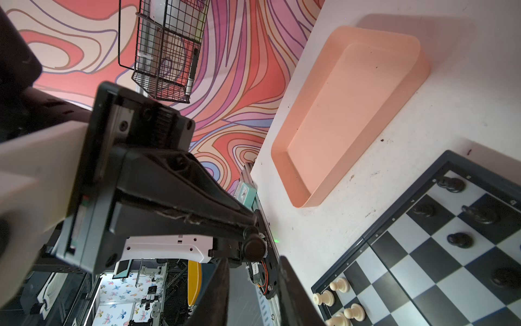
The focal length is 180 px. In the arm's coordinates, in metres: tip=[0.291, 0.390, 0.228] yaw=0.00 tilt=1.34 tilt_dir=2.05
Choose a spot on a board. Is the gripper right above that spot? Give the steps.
Board: at (422, 281)
Spot straight below the gripper: (435, 275)
Offset right in the picture ≈ -0.013 m
Offset up in the picture ≈ -0.004 m
Picture right, in the arm's axes = (cos(yaw), sin(yaw)) = (cos(0.00), sin(0.00)) = (1.000, 0.000)
Picture up, in the arm's axes = (-sin(yaw), cos(yaw)) = (0.000, 1.000)
Move = offset right · picture right + offset up · picture up = -0.013 · (1.000, 0.000) + (-0.004) · (0.000, 1.000) = (-0.013, -0.004) m
Goal = tip + move = (0.291, 0.390) + (-0.013, -0.004) = (0.278, 0.386) m
Distance to move = √((-0.013)² + (-0.004)²) = 0.014 m
Lined up (within 0.02 m)? 0.014 < 0.02, so yes
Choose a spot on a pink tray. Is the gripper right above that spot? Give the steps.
Pink tray: at (369, 70)
Spot straight below the gripper: (435, 275)
Offset right in the picture ≈ 0.032 m (as if seen from straight overhead; perspective puts the point's pixel left of the landing spot)
Offset up in the picture ≈ 0.262 m
Picture right, in the arm's axes = (cos(yaw), sin(yaw)) = (cos(0.00), sin(0.00)) = (1.000, 0.000)
Picture up, in the arm's axes = (-sin(yaw), cos(yaw)) = (0.000, 1.000)
Move = offset right · picture right + offset up · picture up = 0.032 · (1.000, 0.000) + 0.262 · (0.000, 1.000) = (0.032, 0.262) m
Goal = tip + move = (0.291, 0.390) + (0.032, 0.262) = (0.323, 0.652) m
Distance to move = √(0.032² + 0.262²) = 0.264 m
Lined up (within 0.02 m)? 0.264 ≥ 0.02, so no
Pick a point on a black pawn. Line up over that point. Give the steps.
Black pawn: at (458, 239)
Spot straight below the gripper: (435, 275)
Offset right in the picture ≈ 0.030 m
Offset up in the picture ≈ 0.023 m
Picture right, in the arm's axes = (cos(yaw), sin(yaw)) = (cos(0.00), sin(0.00)) = (1.000, 0.000)
Picture up, in the arm's axes = (-sin(yaw), cos(yaw)) = (0.000, 1.000)
Move = offset right · picture right + offset up · picture up = 0.030 · (1.000, 0.000) + 0.023 · (0.000, 1.000) = (0.030, 0.023) m
Goal = tip + move = (0.291, 0.390) + (0.030, 0.023) = (0.321, 0.413) m
Distance to move = √(0.030² + 0.023²) = 0.038 m
Lined up already (within 0.02 m)? 0.038 ≥ 0.02, so no
